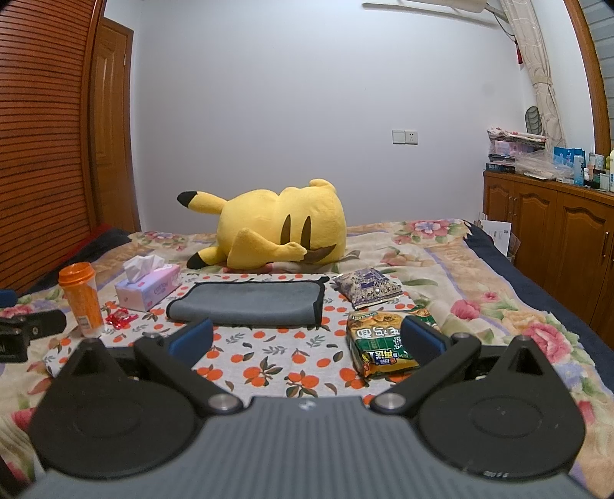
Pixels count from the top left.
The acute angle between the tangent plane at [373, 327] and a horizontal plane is 2 deg.
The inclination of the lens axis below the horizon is 17 deg.
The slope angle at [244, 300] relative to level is 6 deg.
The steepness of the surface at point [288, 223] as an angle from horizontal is 67 deg.
